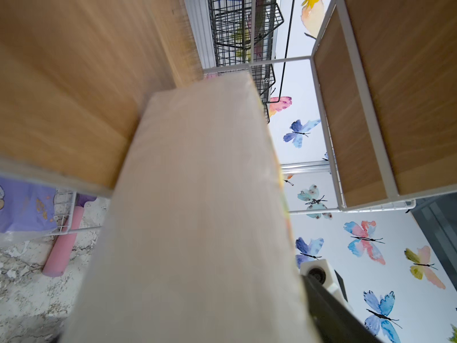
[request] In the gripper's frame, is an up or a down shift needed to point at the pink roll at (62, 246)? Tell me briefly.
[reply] The gripper should go down.
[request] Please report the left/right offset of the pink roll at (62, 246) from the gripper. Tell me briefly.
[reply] Should be 23.7 cm to the left.
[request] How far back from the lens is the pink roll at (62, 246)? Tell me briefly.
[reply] Looks like 29.4 cm.
